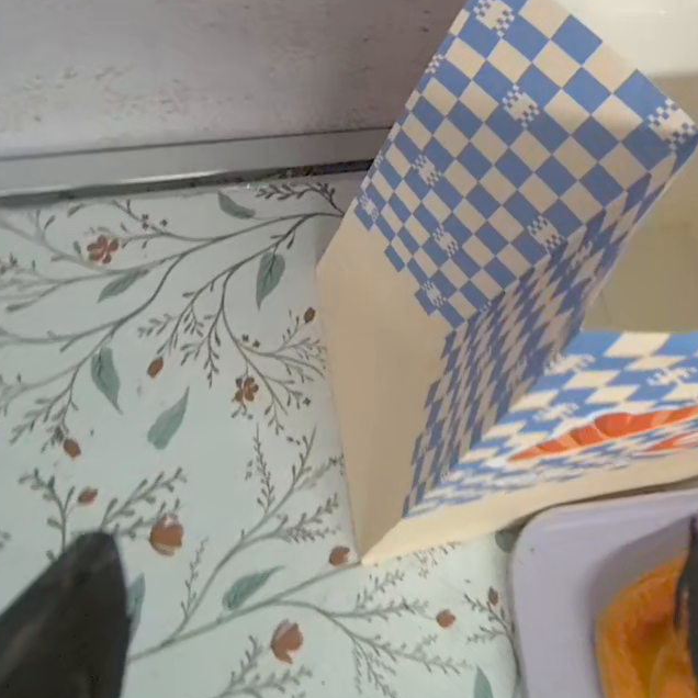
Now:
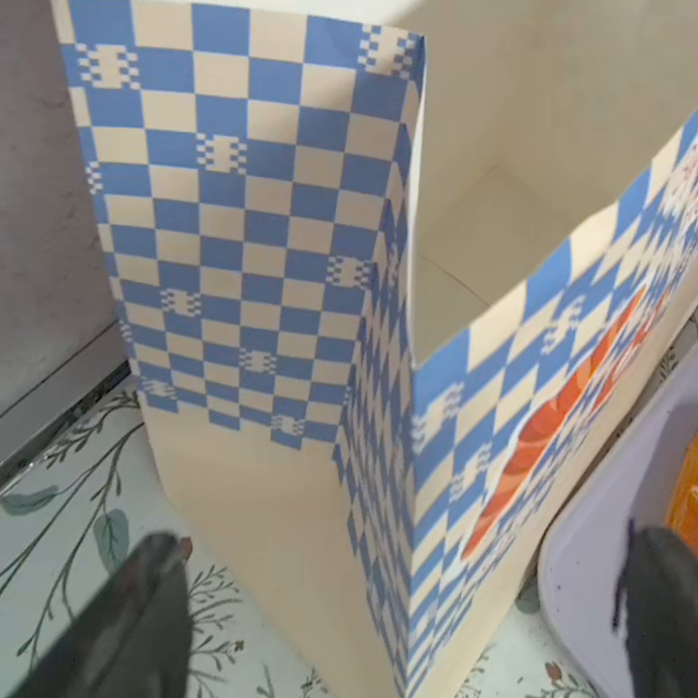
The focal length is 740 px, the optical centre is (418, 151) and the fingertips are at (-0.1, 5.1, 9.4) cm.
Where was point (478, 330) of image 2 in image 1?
[626, 338]
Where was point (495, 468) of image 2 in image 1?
[568, 423]
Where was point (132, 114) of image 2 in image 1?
[485, 46]
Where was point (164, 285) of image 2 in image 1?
[424, 152]
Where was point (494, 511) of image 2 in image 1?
[544, 450]
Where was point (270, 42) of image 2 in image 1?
[600, 68]
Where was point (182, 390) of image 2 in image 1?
[383, 220]
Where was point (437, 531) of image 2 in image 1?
[511, 428]
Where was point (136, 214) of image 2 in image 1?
[441, 101]
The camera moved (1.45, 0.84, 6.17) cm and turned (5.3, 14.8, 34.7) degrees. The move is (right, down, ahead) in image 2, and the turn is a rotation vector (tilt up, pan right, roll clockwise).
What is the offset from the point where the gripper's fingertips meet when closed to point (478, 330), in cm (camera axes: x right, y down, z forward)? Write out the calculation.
In image 1: (626, 338)
Lens distortion: small, but non-square pixels can throw off triangulation
Depth by eye ≈ 12.8 cm
Right of the camera ≈ 1.0 cm
Down from the camera ≈ 2.9 cm
From the fingertips = (right, down, depth) - fingertips = (1.0, 2.9, 12.8) - (-0.1, 5.1, 9.4) = (1.1, -2.2, 3.4) cm
Is that point where the fingertips would close? no
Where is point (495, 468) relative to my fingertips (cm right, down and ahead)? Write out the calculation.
In image 1: (568, 423)
Lens distortion: small
With the camera's turn undone = (568, 423) rotated by (-5.3, -14.8, -34.7) degrees = (534, 407)
Parallax in y = 407 - 468 = -61 px
Pixels from centre = 407 - 151 = 256 px
Depth = (focal length · move down - pixels from centre · move ahead) / parallax = (740 · 0.84 - 256 · 6.17) / (-61) = (621.6 - 1579.52) / (-61) = -957.92 / (-61) = 15.7 cm
Right of the camera ≈ 1.7 cm
Down from the camera ≈ 6.3 cm
From the fingertips = (right, down, depth) - fingertips = (1.7, 6.3, 15.7) - (-0.1, 5.1, 9.4) = (1.8, 1.2, 6.3) cm
Is that point where the fingertips would close? no
